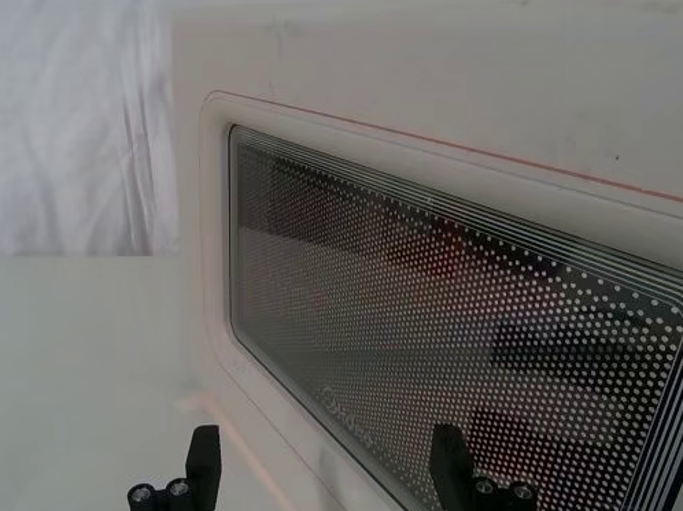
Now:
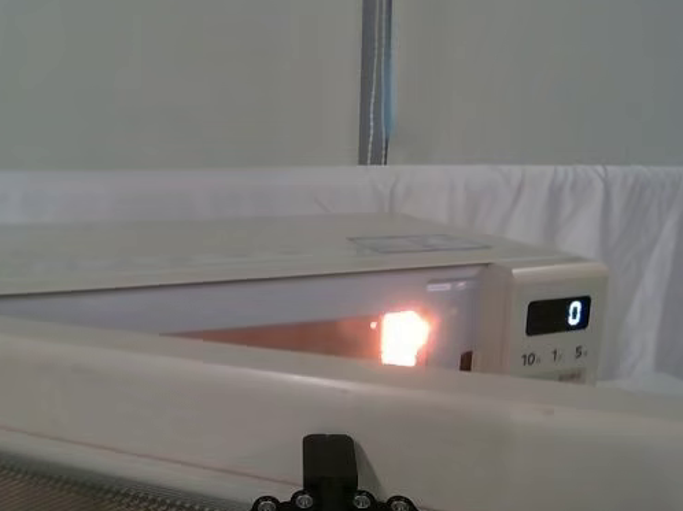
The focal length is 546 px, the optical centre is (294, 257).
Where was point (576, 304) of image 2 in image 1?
out of view
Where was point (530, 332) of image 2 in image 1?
out of view
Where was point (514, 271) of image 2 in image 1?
out of view
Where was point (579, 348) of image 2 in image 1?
out of view
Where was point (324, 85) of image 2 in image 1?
out of view
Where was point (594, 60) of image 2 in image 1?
out of view
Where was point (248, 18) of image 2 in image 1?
out of view
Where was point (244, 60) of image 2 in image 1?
out of view
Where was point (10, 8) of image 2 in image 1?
out of view
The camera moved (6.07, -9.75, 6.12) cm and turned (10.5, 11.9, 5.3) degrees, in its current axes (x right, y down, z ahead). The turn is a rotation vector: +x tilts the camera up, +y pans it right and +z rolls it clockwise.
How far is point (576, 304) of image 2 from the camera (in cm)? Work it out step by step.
In image 1: out of view, so can't triangulate
Estimated depth ≈ 35.7 cm
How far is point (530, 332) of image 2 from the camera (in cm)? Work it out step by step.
In image 1: out of view, so can't triangulate
Estimated depth ≈ 34.6 cm
